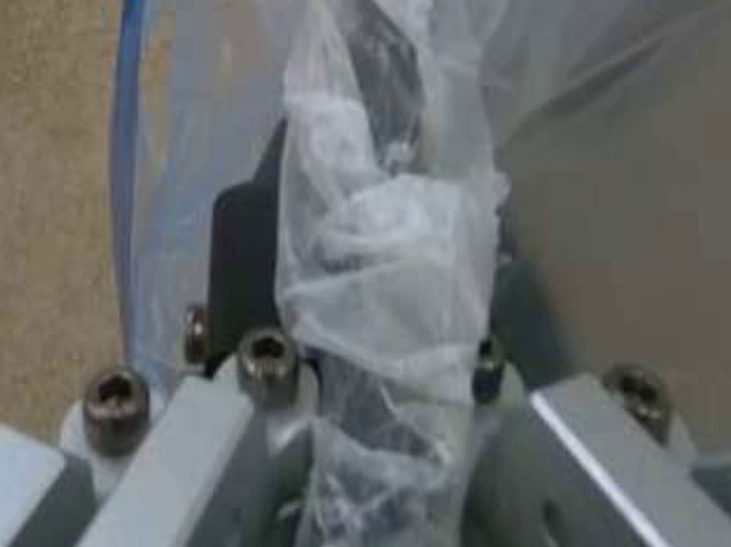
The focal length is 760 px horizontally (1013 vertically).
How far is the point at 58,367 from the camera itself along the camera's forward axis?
41.6cm

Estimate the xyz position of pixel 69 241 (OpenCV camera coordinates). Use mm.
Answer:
(-179, -14, 437)

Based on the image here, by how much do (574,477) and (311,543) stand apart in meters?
0.03

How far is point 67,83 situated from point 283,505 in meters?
0.42

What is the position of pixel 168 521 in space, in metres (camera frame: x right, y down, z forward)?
(-0.019, 0.018, 0.072)

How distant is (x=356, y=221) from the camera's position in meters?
0.10

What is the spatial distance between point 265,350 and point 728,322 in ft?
0.71

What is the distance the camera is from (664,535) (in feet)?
0.25

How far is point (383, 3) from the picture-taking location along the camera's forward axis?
0.336 ft

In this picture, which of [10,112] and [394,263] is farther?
[10,112]

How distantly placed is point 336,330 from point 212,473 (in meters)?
0.03

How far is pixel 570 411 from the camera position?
91mm

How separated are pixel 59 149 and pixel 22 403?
0.398ft

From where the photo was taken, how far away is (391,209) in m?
0.10

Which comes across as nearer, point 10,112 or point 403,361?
point 403,361

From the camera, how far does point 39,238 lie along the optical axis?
43.2cm

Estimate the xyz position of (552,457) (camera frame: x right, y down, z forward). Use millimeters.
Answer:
(20, 15, 89)

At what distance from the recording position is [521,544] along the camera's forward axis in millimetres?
98

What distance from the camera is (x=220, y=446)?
0.263 feet

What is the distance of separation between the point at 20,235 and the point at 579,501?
16.28 inches
